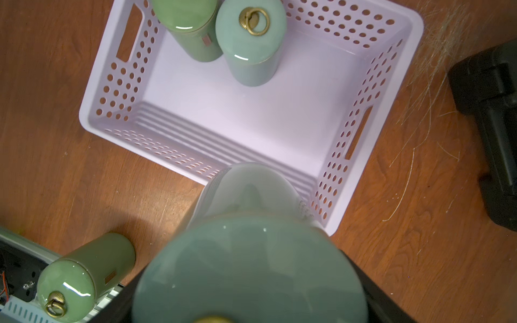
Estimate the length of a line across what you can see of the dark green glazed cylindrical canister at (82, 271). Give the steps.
Physical size: about 7.2 cm
Opposite edges: (66, 255), (105, 295)
Size in pixels = sqrt((105 - 66)^2 + (295 - 255)^2) = 56 px
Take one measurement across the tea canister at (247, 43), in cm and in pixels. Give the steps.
Physical size: about 6.9 cm
Opposite edges: (219, 43), (281, 43)
Size in pixels = 281 - 219 = 62 px
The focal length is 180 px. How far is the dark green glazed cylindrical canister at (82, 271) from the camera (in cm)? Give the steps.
Depth = focal length * physical size / size in pixels = 180 * 7.2 / 56 = 23.1 cm
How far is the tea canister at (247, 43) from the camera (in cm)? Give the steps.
Depth = focal length * physical size / size in pixels = 180 * 6.9 / 62 = 20.0 cm
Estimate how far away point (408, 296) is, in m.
0.288
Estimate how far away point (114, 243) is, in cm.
28.8
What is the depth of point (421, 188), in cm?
27.7
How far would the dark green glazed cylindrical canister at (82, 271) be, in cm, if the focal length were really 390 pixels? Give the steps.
Depth = focal length * physical size / size in pixels = 390 * 7.2 / 56 = 50.1 cm
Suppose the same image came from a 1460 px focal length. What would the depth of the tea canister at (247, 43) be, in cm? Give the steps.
Depth = focal length * physical size / size in pixels = 1460 * 6.9 / 62 = 162.5 cm
